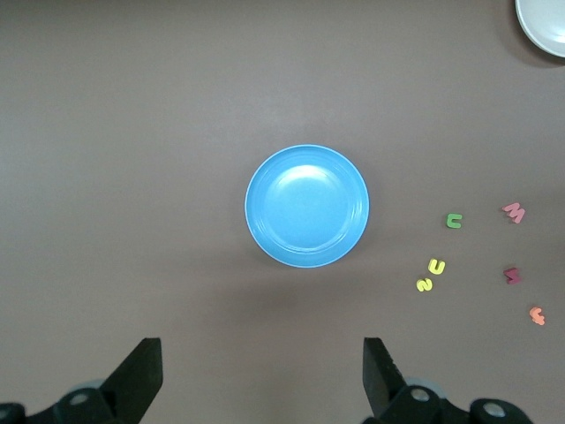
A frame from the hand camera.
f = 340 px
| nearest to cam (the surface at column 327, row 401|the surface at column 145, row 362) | the surface at column 145, row 362 |
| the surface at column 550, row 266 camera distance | 581 millimetres |
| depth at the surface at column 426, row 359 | 602 millimetres |
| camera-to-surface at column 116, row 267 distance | 586 millimetres |
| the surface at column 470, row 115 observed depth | 552 millimetres |
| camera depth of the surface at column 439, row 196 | 568 millimetres |
